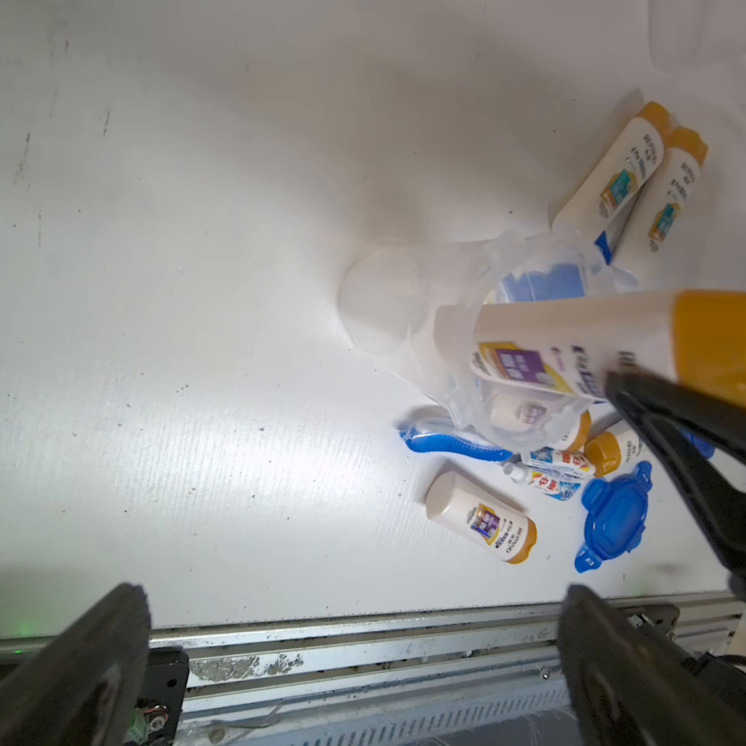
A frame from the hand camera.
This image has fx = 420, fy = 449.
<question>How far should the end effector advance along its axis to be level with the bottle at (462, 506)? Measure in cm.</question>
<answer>18 cm.</answer>
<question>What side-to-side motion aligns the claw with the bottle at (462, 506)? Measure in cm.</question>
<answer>Right: 8 cm.</answer>
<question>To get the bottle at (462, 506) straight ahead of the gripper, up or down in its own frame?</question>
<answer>Down.</answer>
